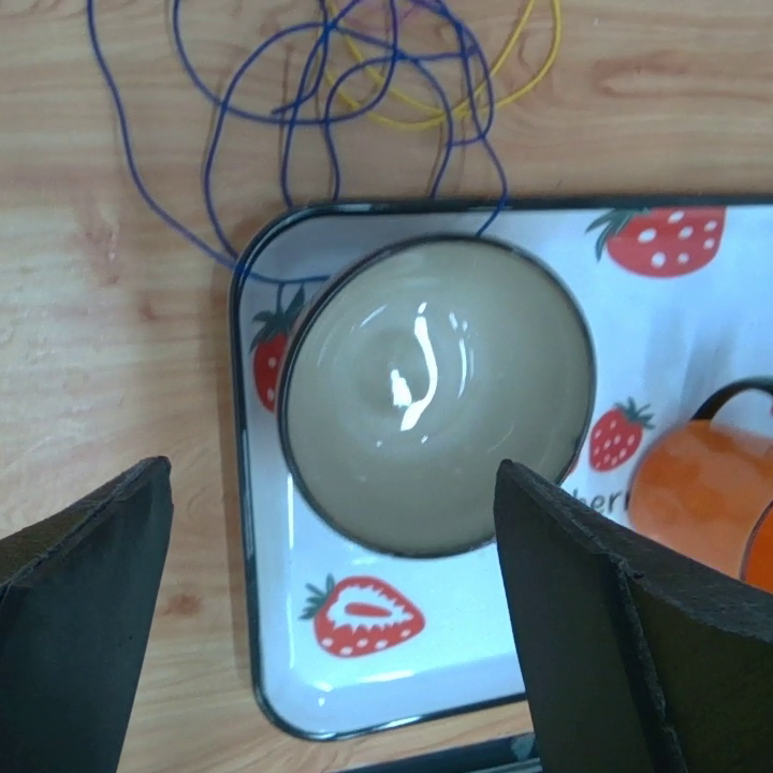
Q1. Could the fingertips reach the strawberry-print tray near (x=725, y=286) by traveling at most 0.7 m in a straight line? Return JSON.
A1. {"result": true}

Q2. is the orange mug on the left or right of the robot's hand in this shot? Return JSON.
A2. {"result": "right"}

Q3. The strawberry-print tray near (x=725, y=286) is the goal: which vertical direction on screen gets the orange mug there? Return JSON.
A3. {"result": "up"}

